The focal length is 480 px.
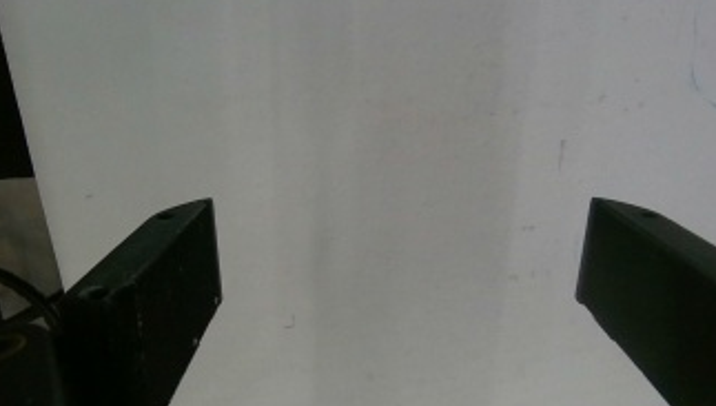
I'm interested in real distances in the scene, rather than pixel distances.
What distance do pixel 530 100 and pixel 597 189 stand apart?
0.196 feet

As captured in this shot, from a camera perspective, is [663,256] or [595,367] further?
[595,367]

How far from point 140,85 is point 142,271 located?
0.151m

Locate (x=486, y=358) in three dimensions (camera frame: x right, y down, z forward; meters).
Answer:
(0.070, 0.084, 0.262)

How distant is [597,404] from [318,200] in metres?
0.209

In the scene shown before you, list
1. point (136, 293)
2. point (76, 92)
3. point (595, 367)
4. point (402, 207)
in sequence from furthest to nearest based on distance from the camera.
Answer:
point (595, 367) → point (402, 207) → point (76, 92) → point (136, 293)

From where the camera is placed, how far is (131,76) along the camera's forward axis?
0.637ft

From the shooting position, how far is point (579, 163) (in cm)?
23.4

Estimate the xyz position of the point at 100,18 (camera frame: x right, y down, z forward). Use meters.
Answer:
(-0.101, -0.072, 0.186)

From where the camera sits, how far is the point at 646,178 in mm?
242

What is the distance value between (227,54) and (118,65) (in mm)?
43

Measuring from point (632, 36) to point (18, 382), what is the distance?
0.823ft

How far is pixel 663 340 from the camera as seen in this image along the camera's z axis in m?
0.079

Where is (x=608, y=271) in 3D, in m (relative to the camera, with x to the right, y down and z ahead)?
(0.048, 0.013, 0.093)

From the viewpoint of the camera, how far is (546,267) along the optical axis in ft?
0.818

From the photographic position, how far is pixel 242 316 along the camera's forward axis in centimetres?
23.4

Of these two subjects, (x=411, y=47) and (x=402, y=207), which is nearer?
(x=411, y=47)

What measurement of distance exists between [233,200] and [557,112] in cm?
15.5

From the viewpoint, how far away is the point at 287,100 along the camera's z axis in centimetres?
20.6

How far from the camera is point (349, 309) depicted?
0.241 metres

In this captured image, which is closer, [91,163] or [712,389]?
[712,389]

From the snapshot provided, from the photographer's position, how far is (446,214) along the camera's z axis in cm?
23.2

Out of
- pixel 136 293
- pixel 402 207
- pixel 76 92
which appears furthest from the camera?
pixel 402 207
